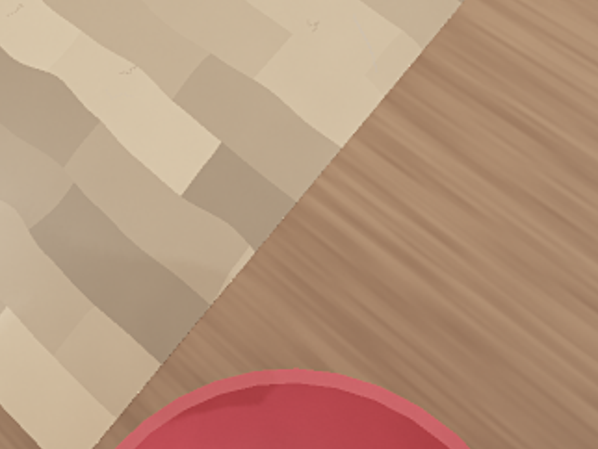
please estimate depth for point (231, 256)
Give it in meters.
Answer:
0.224
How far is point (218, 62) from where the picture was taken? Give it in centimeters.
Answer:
24.1
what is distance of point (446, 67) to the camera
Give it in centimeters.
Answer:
22.7
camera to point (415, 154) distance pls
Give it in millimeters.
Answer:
222
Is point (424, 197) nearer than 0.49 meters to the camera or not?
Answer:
yes
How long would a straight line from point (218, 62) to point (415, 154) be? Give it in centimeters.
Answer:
6.4
